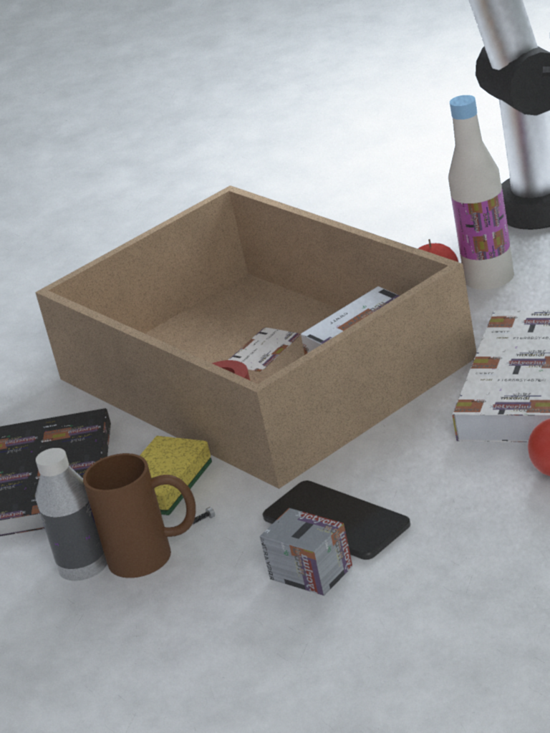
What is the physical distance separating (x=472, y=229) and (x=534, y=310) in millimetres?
146

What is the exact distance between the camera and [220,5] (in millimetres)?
3275

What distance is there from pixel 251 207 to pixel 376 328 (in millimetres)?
370

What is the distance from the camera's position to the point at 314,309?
2297 mm

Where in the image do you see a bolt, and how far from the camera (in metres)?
[205,515], 1.964 metres

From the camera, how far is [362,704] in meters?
1.681

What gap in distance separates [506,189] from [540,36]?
1.887 feet

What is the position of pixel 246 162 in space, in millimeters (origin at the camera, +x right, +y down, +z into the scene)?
(-40, -288, 2705)

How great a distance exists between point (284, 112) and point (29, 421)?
0.850 m

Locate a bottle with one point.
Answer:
[68, 517]

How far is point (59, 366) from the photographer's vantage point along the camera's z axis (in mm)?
2262

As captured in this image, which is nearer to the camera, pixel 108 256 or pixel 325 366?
pixel 325 366

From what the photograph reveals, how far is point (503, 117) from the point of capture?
2335 millimetres

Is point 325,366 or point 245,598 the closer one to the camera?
point 245,598

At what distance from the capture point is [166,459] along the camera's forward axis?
6.656ft

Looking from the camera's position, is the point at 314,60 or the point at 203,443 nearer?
the point at 203,443

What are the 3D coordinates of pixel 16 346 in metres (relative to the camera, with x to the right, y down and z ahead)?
(-0.319, -0.024, 2.366)

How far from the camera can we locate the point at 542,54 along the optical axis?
89.22 inches

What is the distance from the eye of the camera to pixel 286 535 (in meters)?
1.827
